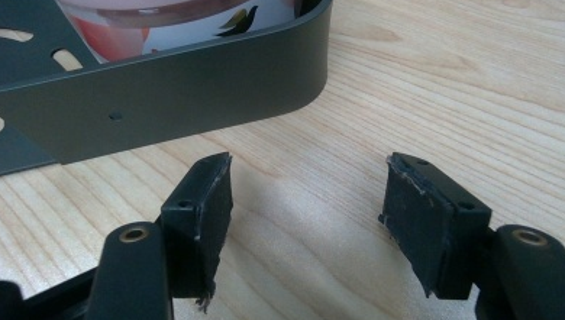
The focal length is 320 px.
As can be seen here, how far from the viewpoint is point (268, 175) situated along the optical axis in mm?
120

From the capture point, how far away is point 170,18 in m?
0.092

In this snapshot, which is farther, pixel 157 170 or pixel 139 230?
pixel 157 170

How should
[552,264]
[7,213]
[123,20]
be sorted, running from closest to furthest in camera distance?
1. [552,264]
2. [123,20]
3. [7,213]

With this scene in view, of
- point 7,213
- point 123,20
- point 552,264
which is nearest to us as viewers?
point 552,264

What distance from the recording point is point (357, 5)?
0.564 feet

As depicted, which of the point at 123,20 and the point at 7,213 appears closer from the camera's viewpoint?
the point at 123,20

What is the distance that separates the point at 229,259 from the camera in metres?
0.104

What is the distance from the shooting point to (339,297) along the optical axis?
0.316 feet

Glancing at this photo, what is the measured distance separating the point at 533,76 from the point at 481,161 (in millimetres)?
55

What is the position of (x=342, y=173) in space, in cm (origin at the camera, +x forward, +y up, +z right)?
(11.9, -0.5, 2.3)

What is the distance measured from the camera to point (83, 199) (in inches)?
4.65

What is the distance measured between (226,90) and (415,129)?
7.6cm

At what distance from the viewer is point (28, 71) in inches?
6.17

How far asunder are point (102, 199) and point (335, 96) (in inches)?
4.06

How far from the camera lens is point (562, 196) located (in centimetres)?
11.0

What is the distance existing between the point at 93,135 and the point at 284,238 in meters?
0.081

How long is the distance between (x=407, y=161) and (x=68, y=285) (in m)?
0.083

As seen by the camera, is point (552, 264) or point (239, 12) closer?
point (552, 264)

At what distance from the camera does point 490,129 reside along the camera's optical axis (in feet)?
0.413

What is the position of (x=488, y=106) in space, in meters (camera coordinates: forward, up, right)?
(0.132, 0.022, 0.086)

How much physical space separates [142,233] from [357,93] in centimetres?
10.7

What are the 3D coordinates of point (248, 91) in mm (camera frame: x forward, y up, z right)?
(118, 25, -13)
